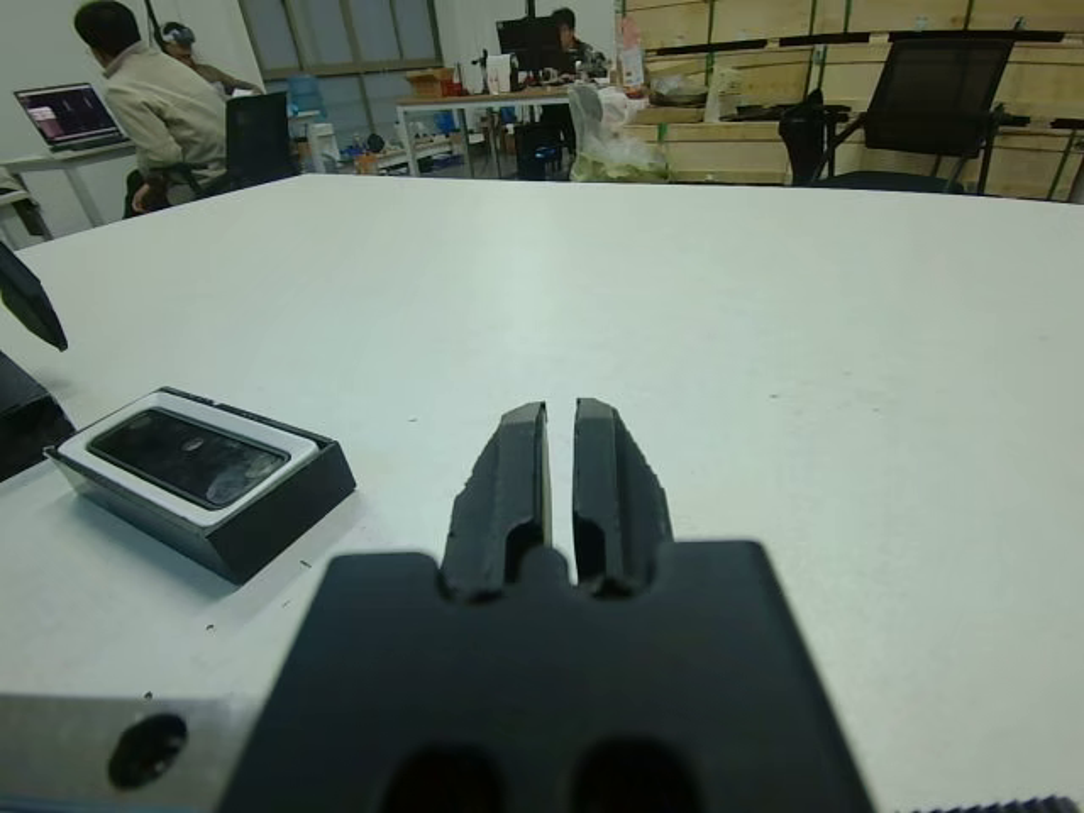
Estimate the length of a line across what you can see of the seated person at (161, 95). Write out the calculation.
Actual size ~ 35.8 cm
Opposite edges: (111, 109), (207, 83)
Apparent size = sqrt((207 - 111)**2 + (109 - 83)**2) = 99 px
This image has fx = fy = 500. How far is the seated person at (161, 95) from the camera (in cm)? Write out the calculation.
Distance from the camera = focal length * actual size / apparent size = 500 * 35.8 / 99 = 180.8 cm
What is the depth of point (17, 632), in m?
0.144
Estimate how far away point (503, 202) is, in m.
0.568
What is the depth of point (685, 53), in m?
2.514
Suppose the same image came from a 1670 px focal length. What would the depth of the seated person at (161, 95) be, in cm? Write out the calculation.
Distance from the camera = focal length * actual size / apparent size = 1670 * 35.8 / 99 = 603.9 cm
